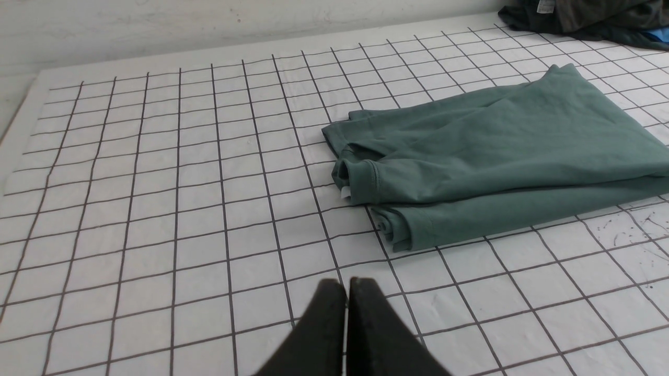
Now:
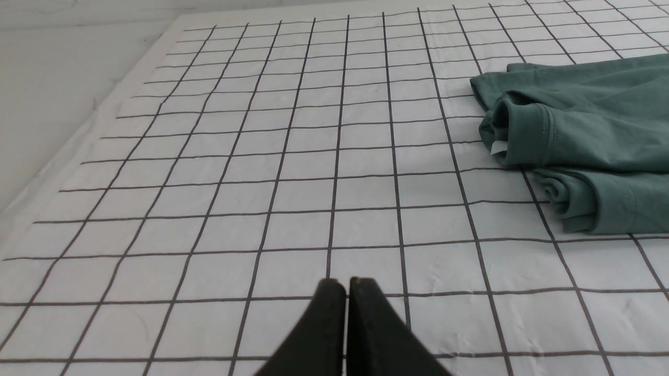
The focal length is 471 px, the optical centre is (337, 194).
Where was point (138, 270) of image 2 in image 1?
[71, 341]
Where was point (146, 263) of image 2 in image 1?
[75, 334]
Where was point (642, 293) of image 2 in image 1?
[443, 288]
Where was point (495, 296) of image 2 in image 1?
hidden
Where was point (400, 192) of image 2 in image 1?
[279, 236]
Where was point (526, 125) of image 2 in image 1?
[360, 179]
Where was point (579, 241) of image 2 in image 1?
[404, 256]
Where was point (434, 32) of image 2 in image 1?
[288, 80]
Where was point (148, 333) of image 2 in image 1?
out of view
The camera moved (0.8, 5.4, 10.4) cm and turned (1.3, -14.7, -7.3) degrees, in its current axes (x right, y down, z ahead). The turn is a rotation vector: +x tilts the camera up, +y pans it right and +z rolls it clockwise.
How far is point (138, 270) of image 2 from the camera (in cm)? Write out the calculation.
Same point in image 1: (71, 341)
Lens distortion: small
Without the rotation = (71, 341) rotated by (-1.3, 14.7, 7.3) degrees = (197, 312)
Disparity in x = 197 - 138 = 59 px
Pixels from centre = 197 - 337 = -140 px
Depth = (focal length · move right - pixels from centre · move ahead) / disparity = (471 · 0.8 - (-140) · 10.4) / 59 = (376.8 - (-1456)) / 59 = 1832.8 / 59 = 31.1 cm
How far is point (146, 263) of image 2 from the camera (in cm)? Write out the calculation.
Same point in image 1: (75, 334)
Lens distortion: small
Without the rotation = (75, 334) rotated by (-1.3, 14.7, 7.3) degrees = (201, 307)
Disparity in x = 201 - 146 = 55 px
Pixels from centre = 201 - 337 = -136 px
Depth = (focal length · move right - pixels from centre · move ahead) / disparity = (471 · 0.8 - (-136) · 10.4) / 55 = (376.8 - (-1414.4)) / 55 = 1791.2 / 55 = 32.6 cm
